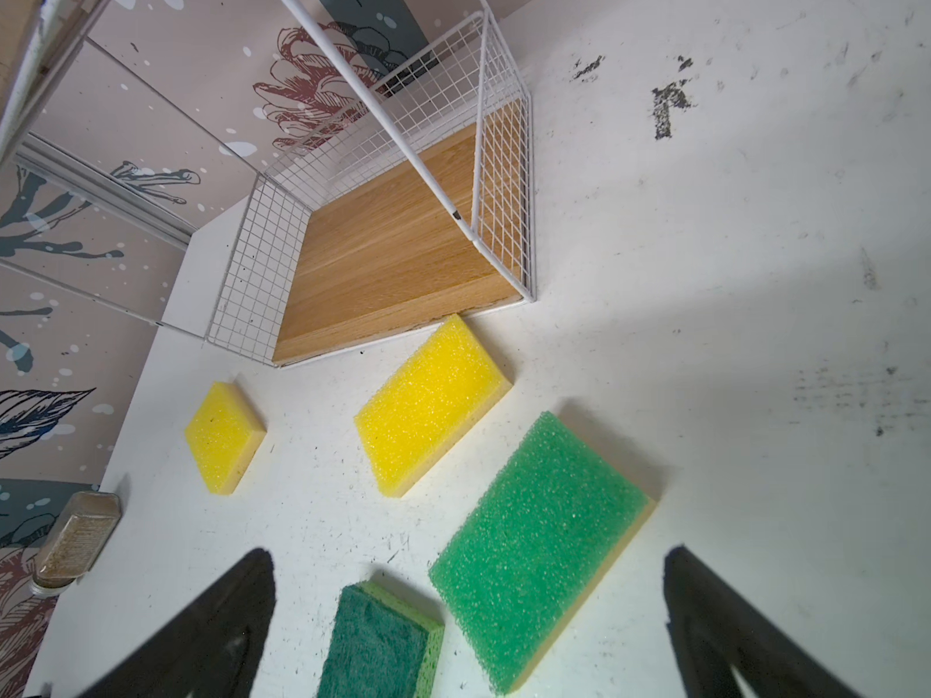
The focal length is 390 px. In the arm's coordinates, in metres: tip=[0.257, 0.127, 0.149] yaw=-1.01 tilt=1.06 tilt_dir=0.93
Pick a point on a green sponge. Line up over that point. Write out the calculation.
Green sponge: pixel (558, 515)
Going straight down, the gripper lands at: (600, 564)
Offset right in the picture ≈ -0.018 m
Offset up in the picture ≈ 0.021 m
Picture right, in the arm's axes = (cos(yaw), sin(yaw)) = (cos(-1.01), sin(-1.01)) = (0.532, -0.847)
Picture up, in the arm's axes = (-sin(yaw), cos(yaw)) = (0.847, 0.532)
Move = offset right · picture right + offset up · picture up = -0.018 · (0.532, -0.847) + 0.021 · (0.847, 0.532) = (0.008, 0.026) m
Goal = tip + move = (0.257, 0.127) + (0.008, 0.026) = (0.265, 0.153) m
Length of the move = √(0.008² + 0.026²) = 0.027 m
Lined up already (within 0.02 m)? 0.027 ≥ 0.02, so no
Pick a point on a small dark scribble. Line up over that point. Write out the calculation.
Small dark scribble: pixel (868, 265)
Going straight down, the gripper lands at: (600, 564)
Offset right in the picture ≈ 0.140 m
Offset up in the picture ≈ 0.116 m
Picture right, in the arm's axes = (cos(yaw), sin(yaw)) = (cos(-1.01), sin(-1.01)) = (0.532, -0.847)
Picture up, in the arm's axes = (-sin(yaw), cos(yaw)) = (0.847, 0.532)
Move = offset right · picture right + offset up · picture up = 0.140 · (0.532, -0.847) + 0.116 · (0.847, 0.532) = (0.173, -0.057) m
Goal = tip + move = (0.257, 0.127) + (0.173, -0.057) = (0.430, 0.070) m
Length of the move = √(0.173² + (-0.057)²) = 0.182 m
Lined up already (within 0.02 m)? 0.182 ≥ 0.02, so no
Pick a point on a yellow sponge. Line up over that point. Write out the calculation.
Yellow sponge: pixel (449, 384)
Going straight down, the gripper lands at: (600, 564)
Offset right in the picture ≈ -0.087 m
Offset up in the picture ≈ 0.103 m
Picture right, in the arm's axes = (cos(yaw), sin(yaw)) = (cos(-1.01), sin(-1.01)) = (0.532, -0.847)
Picture up, in the arm's axes = (-sin(yaw), cos(yaw)) = (0.847, 0.532)
Move = offset right · picture right + offset up · picture up = -0.087 · (0.532, -0.847) + 0.103 · (0.847, 0.532) = (0.041, 0.128) m
Goal = tip + move = (0.257, 0.127) + (0.041, 0.128) = (0.298, 0.255) m
Length of the move = √(0.041² + 0.128²) = 0.134 m
Lined up already (within 0.02 m)? 0.134 ≥ 0.02, so no
